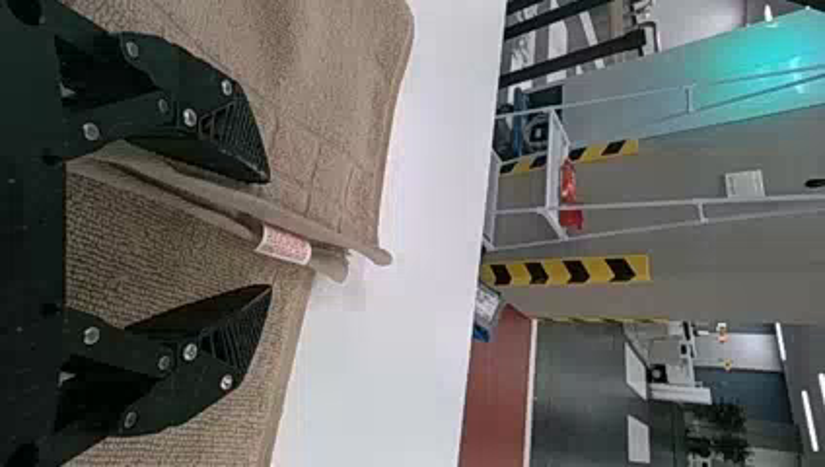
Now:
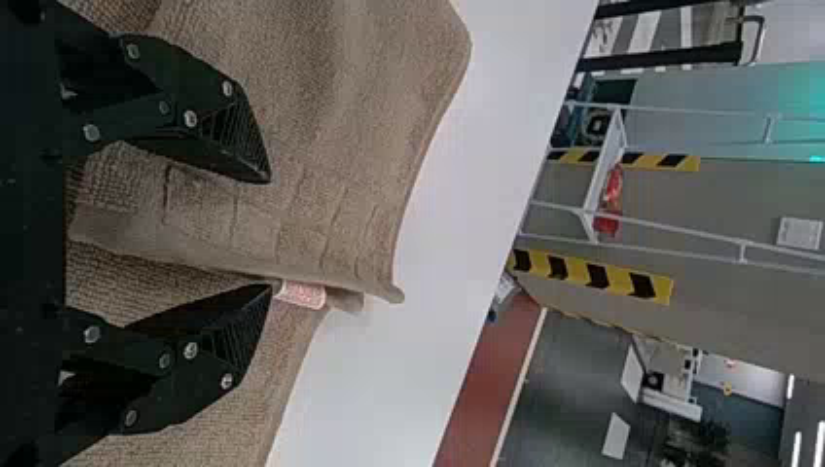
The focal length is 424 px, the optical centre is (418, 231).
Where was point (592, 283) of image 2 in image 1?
[573, 279]
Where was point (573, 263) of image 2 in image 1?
[550, 264]
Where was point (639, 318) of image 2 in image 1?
[626, 303]
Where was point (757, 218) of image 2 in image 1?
[705, 180]
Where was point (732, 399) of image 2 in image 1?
[734, 374]
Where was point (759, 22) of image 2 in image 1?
[652, 26]
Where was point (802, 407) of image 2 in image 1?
[799, 365]
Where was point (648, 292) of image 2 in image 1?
[628, 274]
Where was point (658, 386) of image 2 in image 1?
[663, 378]
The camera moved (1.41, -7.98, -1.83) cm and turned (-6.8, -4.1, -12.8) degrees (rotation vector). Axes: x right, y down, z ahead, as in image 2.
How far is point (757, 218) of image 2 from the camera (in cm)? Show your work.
In image 1: (705, 180)
Lens distortion: small
Corrected for the turn = (705, 180) rotated by (6.8, 4.1, 12.8) degrees = (766, 198)
Disparity in y = 198 - 218 = -20 px
Pixels from centre = 198 - 231 = -33 px
Depth = (focal length * move down - pixels from centre * move ahead) / disparity = (424 * (-7.98) - (-33) * (-1.83)) / (-20) = (-3383.52 - 60.39) / (-20) = -3443.91 / (-20) = 172.2 cm
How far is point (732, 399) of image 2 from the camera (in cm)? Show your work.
In image 1: (734, 374)
Lens distortion: small
Corrected for the turn = (734, 374) rotated by (6.8, 4.1, 12.8) degrees = (733, 396)
Disparity in y = 396 - 399 = -3 px, too small to triangulate
Estimated depth ≈ 1097.4 cm
